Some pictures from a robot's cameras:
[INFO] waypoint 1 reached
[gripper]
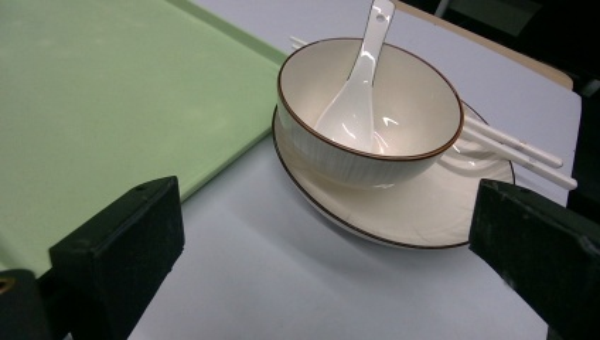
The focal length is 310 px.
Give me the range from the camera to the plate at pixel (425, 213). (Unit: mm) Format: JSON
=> {"result_mm": 218}
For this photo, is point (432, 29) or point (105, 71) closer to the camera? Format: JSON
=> {"result": "point (105, 71)"}
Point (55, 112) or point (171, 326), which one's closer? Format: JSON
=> {"result": "point (171, 326)"}
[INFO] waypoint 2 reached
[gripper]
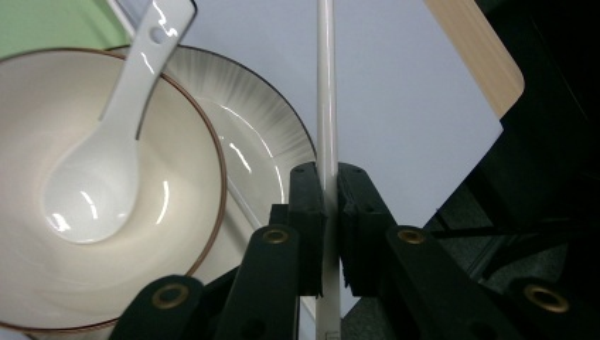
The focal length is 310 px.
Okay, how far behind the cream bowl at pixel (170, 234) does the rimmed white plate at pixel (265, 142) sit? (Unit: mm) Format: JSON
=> {"result_mm": 33}
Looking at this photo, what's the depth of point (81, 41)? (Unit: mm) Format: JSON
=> {"result_mm": 192}
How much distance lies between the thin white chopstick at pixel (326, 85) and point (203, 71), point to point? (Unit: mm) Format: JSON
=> {"result_mm": 127}
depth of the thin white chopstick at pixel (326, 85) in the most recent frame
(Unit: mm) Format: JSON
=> {"result_mm": 94}
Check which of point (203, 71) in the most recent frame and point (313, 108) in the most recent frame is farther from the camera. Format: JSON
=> {"result": "point (313, 108) in the most recent frame"}
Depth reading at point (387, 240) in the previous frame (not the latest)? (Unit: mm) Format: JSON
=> {"result_mm": 176}
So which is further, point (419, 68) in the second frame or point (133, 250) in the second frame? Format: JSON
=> {"result": "point (419, 68) in the second frame"}
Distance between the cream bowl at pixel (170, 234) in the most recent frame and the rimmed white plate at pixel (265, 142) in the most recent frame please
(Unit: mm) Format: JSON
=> {"result_mm": 83}
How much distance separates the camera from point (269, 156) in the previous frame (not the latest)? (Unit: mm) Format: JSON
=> {"result_mm": 240}
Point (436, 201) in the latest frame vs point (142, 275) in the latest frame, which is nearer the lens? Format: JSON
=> {"result": "point (142, 275) in the latest frame"}
